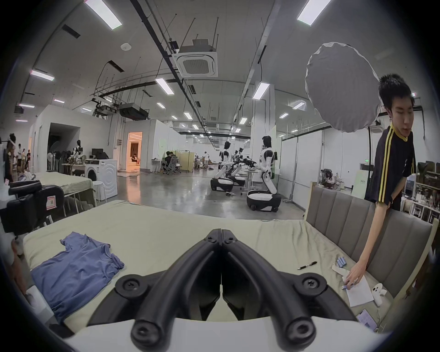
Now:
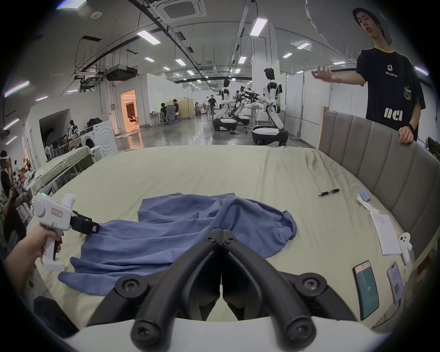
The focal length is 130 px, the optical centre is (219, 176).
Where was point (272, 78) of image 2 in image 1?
[269, 145]
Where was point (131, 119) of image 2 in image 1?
[133, 159]
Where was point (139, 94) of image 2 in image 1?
[146, 137]
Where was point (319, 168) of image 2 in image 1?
[303, 242]
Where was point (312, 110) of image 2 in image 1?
[303, 174]
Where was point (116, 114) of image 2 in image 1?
[121, 150]
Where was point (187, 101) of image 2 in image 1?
[188, 155]
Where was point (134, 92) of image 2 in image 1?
[141, 134]
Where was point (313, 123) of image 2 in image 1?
[305, 186]
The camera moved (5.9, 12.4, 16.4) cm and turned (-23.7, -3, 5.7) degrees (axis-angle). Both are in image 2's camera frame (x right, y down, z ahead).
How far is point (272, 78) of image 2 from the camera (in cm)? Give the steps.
In image 1: (269, 145)
Lens distortion: too large to triangulate
Estimated depth: about 182.6 cm
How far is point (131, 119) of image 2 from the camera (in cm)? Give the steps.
In image 1: (133, 159)
Lens distortion: too large to triangulate
Estimated depth: about 615.4 cm
